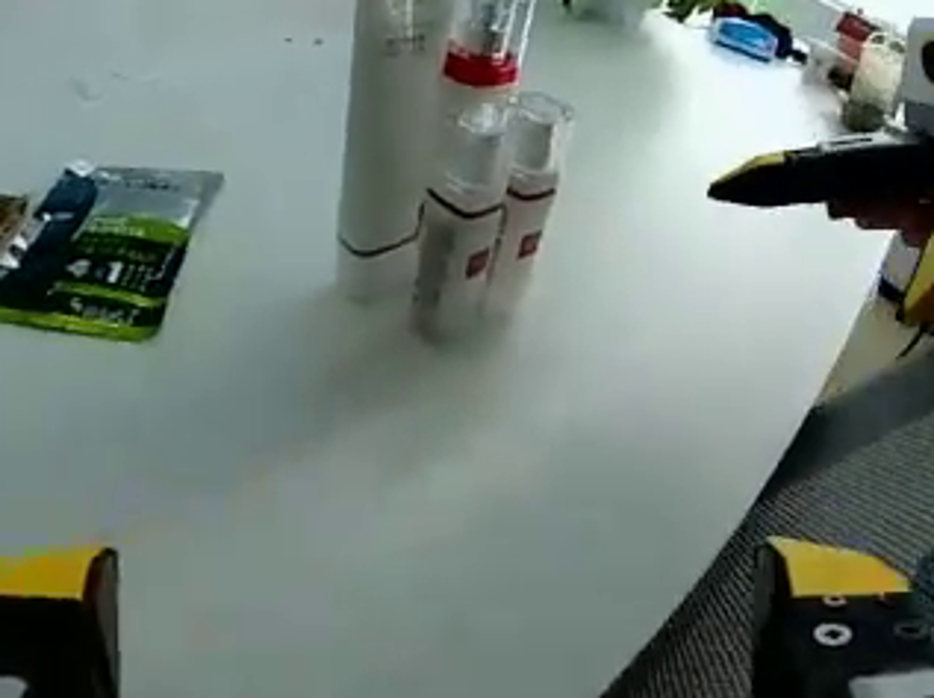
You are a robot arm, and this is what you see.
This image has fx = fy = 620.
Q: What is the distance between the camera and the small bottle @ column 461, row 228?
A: The depth is 273 mm.
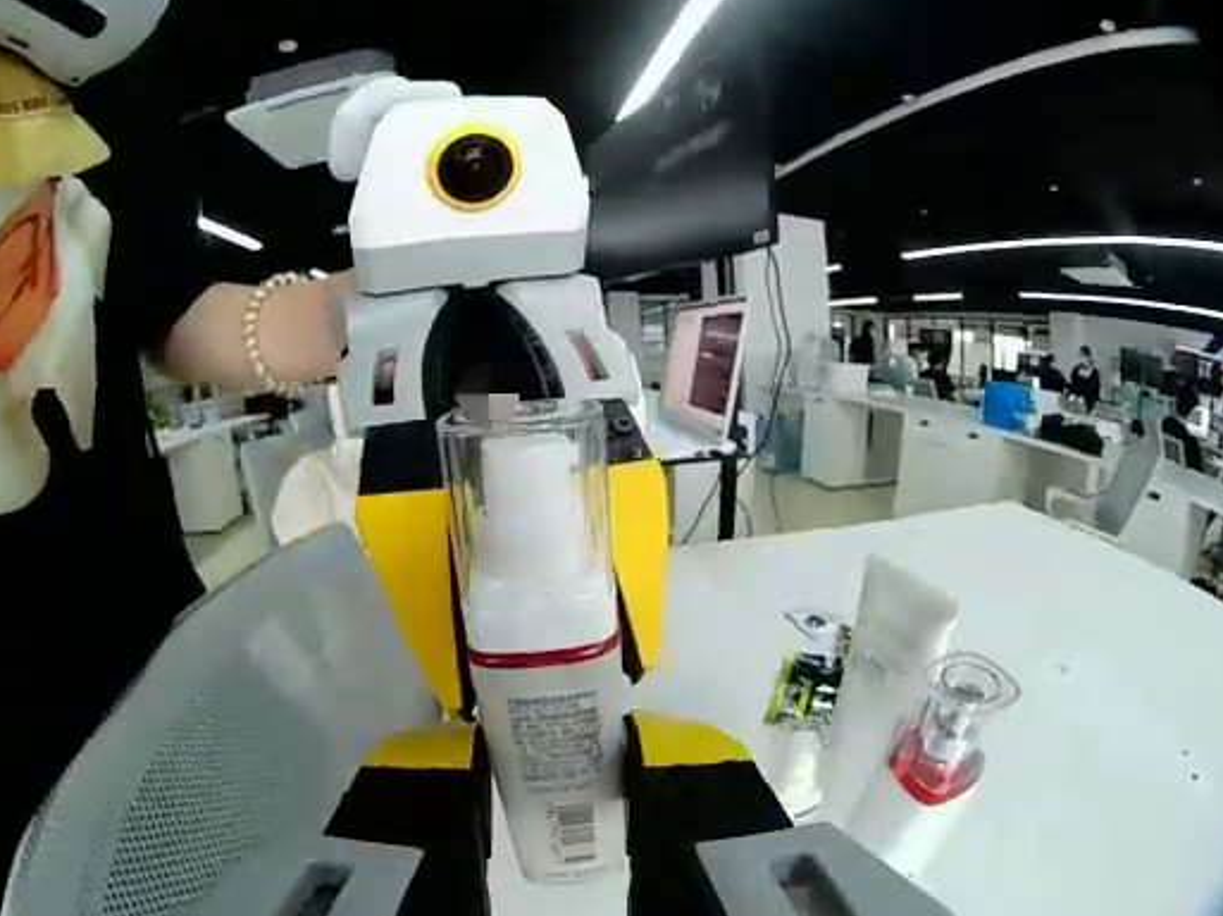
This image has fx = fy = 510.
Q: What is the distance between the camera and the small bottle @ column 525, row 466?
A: The depth is 78 mm.
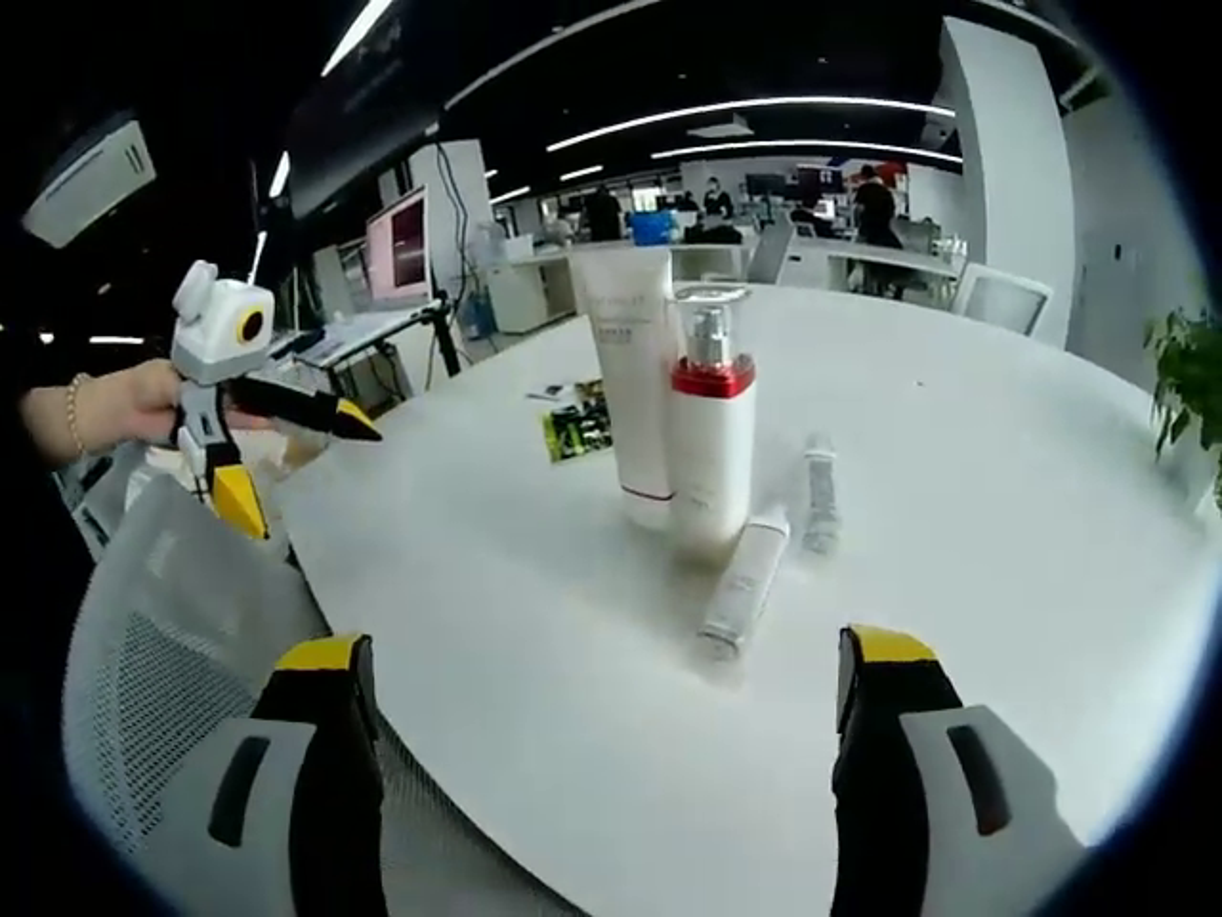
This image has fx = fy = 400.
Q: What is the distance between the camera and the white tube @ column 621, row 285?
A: The depth is 206 mm.
